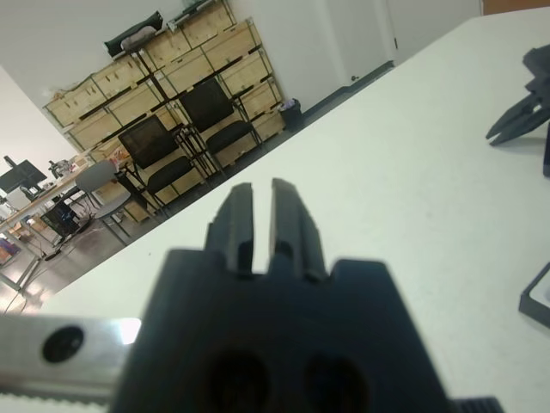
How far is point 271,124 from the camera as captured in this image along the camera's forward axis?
2660mm

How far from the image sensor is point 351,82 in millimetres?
2556

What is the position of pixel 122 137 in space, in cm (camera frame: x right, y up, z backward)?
(-118.8, 60.9, -219.3)

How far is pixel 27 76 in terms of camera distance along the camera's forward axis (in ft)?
7.331

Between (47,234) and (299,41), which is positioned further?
(47,234)

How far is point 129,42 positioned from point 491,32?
2.548 meters

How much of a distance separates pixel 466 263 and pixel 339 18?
2.775 metres

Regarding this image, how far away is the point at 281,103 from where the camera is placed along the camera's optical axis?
2593 mm

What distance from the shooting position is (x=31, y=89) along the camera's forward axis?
2.279m

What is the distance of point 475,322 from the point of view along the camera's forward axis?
186mm

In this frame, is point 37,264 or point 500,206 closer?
point 500,206

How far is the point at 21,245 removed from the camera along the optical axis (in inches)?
129.73

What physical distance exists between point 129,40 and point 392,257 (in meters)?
2.750

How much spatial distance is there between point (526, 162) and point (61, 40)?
3.162 meters

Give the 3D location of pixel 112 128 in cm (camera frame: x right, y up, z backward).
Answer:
(-143.3, 76.7, -245.8)

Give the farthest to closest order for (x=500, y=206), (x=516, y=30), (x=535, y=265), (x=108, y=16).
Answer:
(x=108, y=16), (x=516, y=30), (x=500, y=206), (x=535, y=265)

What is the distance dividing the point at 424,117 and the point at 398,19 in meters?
2.581

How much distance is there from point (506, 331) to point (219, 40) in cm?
272.4

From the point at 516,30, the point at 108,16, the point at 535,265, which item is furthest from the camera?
the point at 108,16

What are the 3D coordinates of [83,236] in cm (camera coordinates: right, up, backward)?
(-229.6, -37.2, -330.2)

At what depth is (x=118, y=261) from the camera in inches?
22.40

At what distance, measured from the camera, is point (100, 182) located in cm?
211.3

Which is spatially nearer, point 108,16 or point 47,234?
point 108,16
